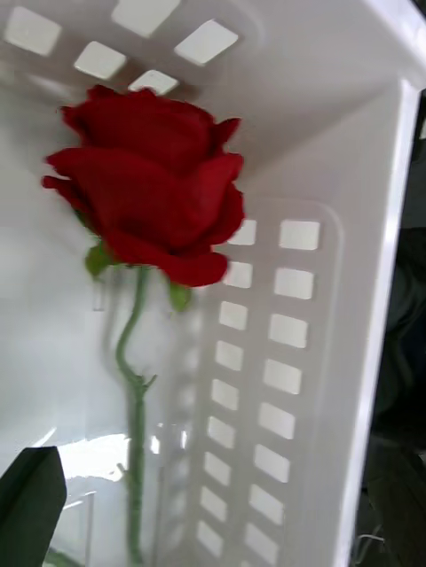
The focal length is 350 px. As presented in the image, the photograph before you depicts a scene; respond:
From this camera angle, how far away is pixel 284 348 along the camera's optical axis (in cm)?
18.9

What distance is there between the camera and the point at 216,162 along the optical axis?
12.5 cm

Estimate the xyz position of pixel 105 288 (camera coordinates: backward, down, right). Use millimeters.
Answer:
(-185, 2, -55)

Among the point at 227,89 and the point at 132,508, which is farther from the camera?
the point at 132,508

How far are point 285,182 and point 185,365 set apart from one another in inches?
4.93

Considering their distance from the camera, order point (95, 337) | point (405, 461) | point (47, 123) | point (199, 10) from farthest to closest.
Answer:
point (95, 337) > point (47, 123) > point (199, 10) > point (405, 461)

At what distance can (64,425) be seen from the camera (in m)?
0.179

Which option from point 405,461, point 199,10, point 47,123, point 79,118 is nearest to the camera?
point 405,461

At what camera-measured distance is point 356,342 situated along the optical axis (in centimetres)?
15.9

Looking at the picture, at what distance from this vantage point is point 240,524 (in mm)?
212

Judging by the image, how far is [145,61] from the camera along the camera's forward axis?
5.25 inches

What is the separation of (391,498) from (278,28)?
5.48 inches

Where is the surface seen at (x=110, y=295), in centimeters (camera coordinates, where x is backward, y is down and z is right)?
(-18.7, 0.6, -5.2)

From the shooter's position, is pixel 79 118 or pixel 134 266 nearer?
pixel 79 118

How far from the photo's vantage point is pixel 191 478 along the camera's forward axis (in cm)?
23.4

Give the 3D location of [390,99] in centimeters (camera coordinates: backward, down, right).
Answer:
(-13.8, -7.4, 7.3)

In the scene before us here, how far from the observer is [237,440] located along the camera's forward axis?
213 millimetres

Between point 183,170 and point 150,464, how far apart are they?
0.594 ft

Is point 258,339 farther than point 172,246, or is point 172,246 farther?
point 258,339

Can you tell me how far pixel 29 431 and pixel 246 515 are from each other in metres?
0.135

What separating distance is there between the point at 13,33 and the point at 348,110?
0.437ft

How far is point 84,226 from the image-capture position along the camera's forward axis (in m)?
0.171

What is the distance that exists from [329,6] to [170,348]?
0.578 feet
